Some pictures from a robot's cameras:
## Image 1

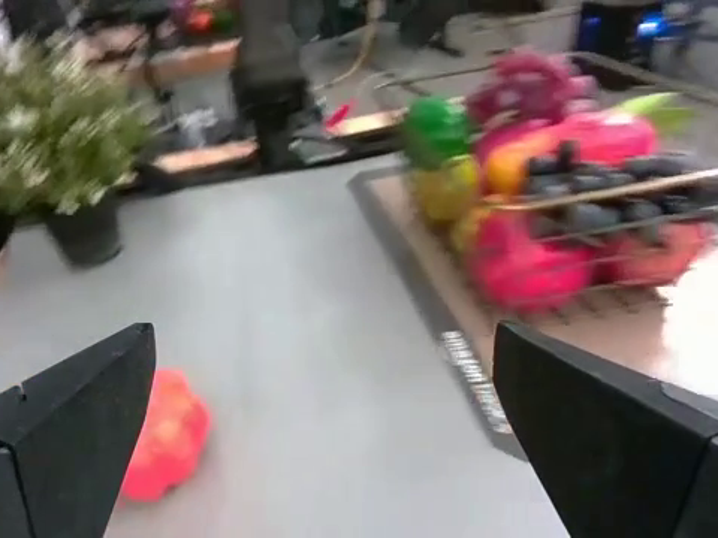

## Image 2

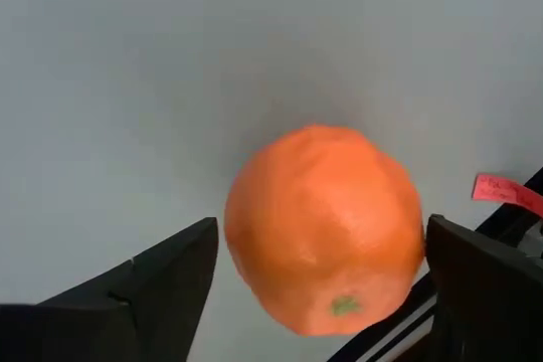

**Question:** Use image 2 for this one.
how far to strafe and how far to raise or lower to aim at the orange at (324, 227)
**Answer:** Left: 0.4 centimetres and up: 1.5 centimetres

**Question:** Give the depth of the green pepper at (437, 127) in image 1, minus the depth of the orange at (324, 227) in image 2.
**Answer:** 36.4 centimetres

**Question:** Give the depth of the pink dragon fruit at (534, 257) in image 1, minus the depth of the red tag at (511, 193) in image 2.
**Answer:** 16.3 centimetres

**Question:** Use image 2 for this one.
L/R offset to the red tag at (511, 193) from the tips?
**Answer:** Right: 9.5 centimetres

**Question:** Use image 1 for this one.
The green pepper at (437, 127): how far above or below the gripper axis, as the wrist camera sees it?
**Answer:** Up: 1.6 centimetres

